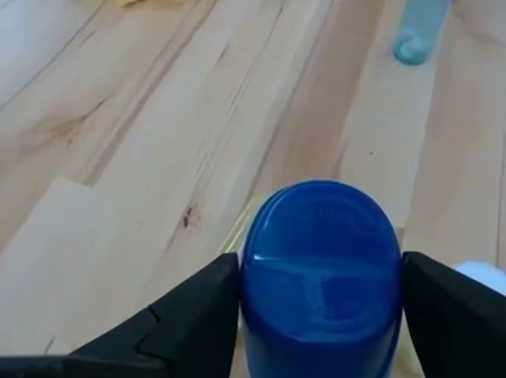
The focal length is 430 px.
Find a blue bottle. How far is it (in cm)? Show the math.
Location: (318, 293)
Edges: (241, 305), (401, 305)
Span in the image = 401 - 241 = 160 px
Physical span ≈ 3.6 cm
Distance from the camera = focal length · physical span / span in the image = 430 · 3.6 / 160 = 9.7 cm
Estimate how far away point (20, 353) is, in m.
0.180
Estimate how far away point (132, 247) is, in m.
0.200
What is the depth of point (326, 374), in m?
0.094
